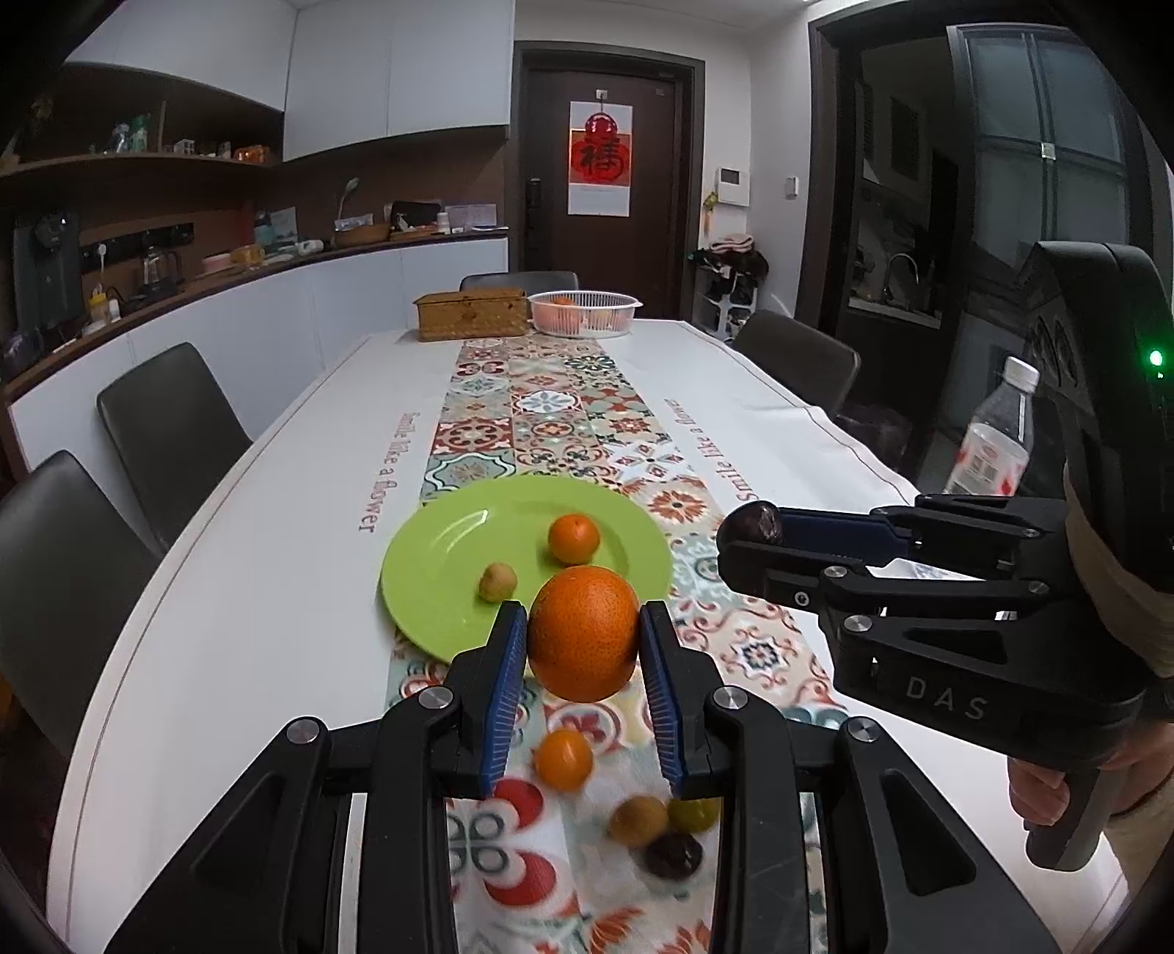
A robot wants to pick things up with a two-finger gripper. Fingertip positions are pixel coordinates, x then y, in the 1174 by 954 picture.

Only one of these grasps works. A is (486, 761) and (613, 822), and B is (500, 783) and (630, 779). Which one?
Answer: B

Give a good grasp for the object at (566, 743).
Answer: [[516, 767], [612, 765]]

